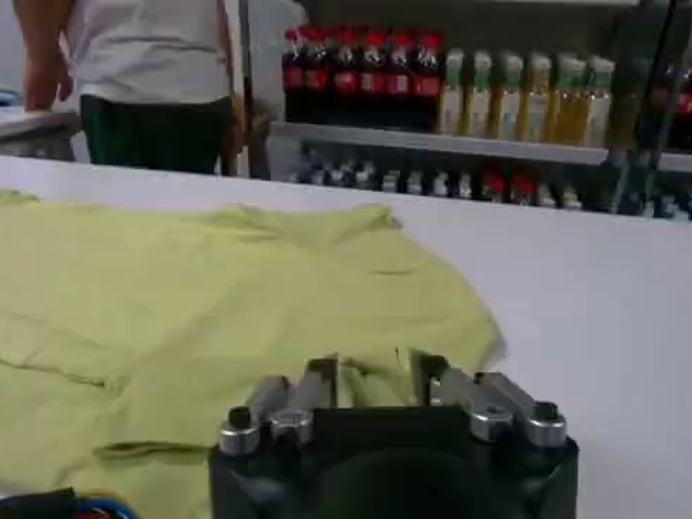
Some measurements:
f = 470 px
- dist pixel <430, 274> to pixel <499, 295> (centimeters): 5.8
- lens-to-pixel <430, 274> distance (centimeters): 38.4
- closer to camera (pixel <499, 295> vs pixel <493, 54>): pixel <499, 295>
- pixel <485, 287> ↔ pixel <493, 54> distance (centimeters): 105.7
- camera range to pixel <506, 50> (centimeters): 141.5
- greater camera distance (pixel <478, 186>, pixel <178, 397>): pixel <478, 186>
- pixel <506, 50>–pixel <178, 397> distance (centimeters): 148.5
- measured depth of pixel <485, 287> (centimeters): 36.8
